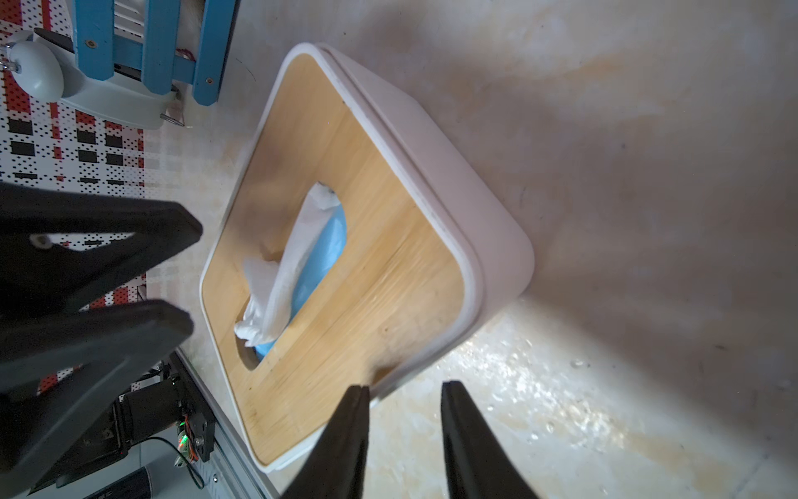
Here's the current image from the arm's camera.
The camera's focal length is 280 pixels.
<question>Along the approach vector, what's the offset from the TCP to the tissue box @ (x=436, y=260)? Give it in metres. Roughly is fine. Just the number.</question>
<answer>0.01</answer>
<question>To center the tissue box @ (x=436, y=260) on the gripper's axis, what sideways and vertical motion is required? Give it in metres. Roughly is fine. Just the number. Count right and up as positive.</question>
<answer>(0.01, 0.05)</answer>
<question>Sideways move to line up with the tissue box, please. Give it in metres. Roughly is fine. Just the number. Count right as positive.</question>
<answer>0.01</answer>
